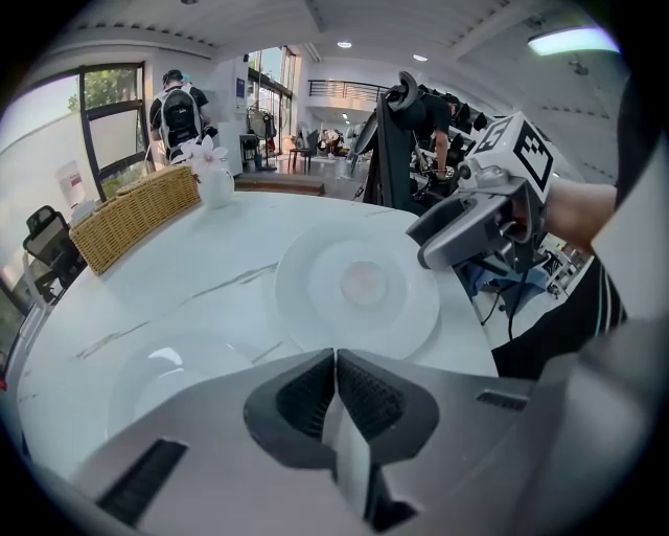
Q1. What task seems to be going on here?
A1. Handling plates on a table

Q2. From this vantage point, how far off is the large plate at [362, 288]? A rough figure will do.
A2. 15 centimetres

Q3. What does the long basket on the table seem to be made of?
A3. It seems to be made of woven wicker.

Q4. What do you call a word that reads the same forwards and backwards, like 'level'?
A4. It is called a palindrome.

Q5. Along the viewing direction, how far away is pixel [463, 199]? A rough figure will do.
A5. 14 centimetres

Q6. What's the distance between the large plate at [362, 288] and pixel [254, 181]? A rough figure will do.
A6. 302 centimetres

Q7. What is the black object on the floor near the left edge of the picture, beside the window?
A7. It is a black office chair.

